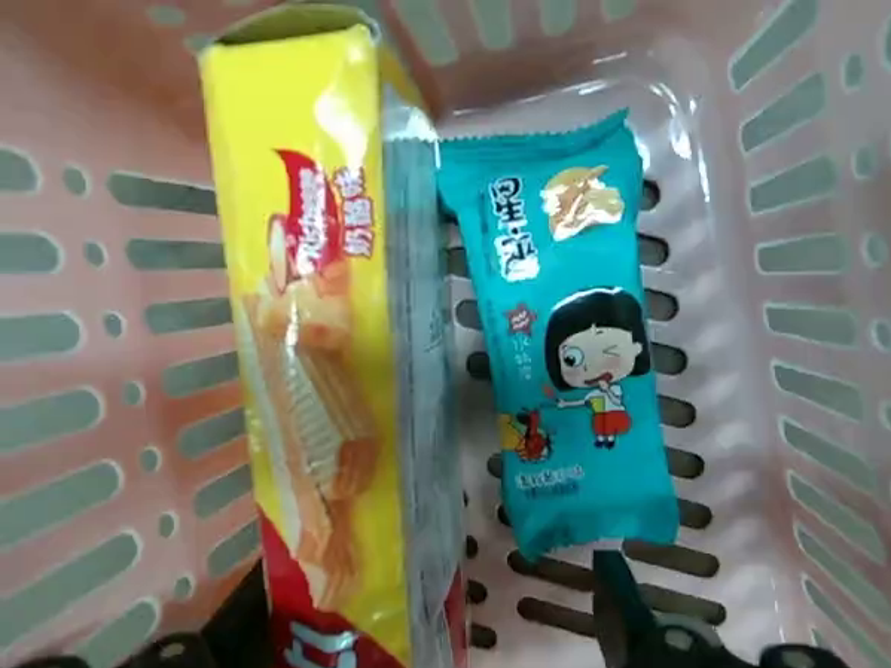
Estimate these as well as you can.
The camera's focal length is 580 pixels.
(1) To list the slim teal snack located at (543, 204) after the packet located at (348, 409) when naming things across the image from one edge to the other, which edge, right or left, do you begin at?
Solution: left
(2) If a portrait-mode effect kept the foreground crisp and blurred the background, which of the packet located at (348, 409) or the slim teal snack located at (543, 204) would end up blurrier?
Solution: the slim teal snack
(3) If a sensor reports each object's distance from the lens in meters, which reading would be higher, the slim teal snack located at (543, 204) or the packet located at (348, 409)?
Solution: the slim teal snack
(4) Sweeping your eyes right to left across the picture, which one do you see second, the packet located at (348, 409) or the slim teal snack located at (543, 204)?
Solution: the packet
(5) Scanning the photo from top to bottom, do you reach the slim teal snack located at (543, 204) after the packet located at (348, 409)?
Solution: no
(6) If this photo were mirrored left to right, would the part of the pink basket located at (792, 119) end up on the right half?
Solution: no
